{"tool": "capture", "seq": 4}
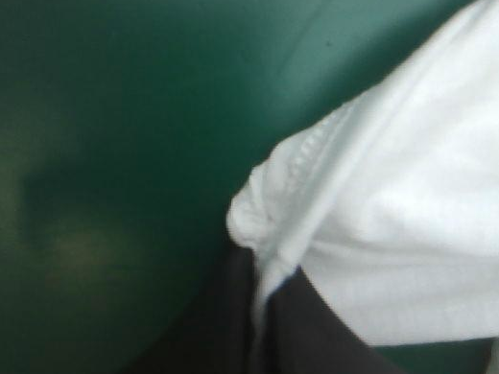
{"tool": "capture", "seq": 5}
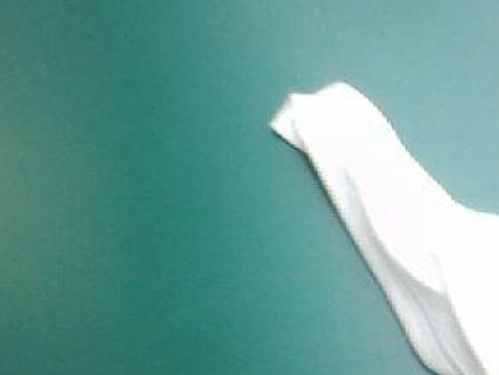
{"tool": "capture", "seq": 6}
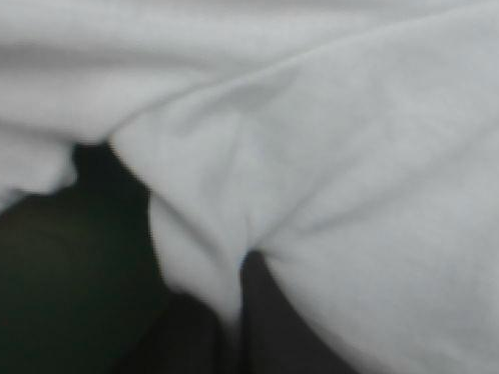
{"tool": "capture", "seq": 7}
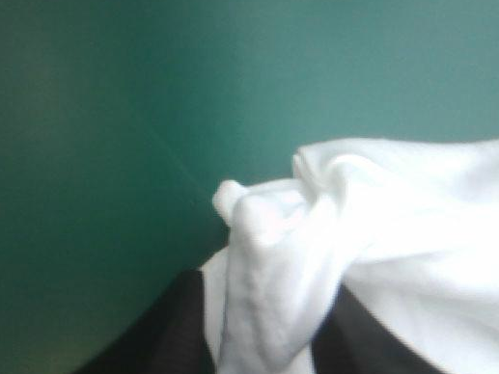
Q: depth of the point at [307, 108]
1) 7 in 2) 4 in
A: 1
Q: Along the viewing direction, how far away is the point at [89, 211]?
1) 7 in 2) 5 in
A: 1
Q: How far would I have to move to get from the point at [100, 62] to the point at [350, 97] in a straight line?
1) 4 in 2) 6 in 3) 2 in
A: 1
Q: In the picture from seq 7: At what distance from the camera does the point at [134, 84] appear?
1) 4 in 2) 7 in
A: 2
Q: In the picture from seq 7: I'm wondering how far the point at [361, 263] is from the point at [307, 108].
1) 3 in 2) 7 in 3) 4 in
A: 1
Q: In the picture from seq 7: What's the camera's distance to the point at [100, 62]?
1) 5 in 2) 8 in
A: 2
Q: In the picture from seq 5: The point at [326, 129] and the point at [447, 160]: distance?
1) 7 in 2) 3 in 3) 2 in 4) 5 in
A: 3
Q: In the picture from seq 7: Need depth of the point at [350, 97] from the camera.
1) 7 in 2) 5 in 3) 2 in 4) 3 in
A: 1
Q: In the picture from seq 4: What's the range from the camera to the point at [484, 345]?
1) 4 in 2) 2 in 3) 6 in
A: 3
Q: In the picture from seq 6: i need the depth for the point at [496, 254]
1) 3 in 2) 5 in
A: 2
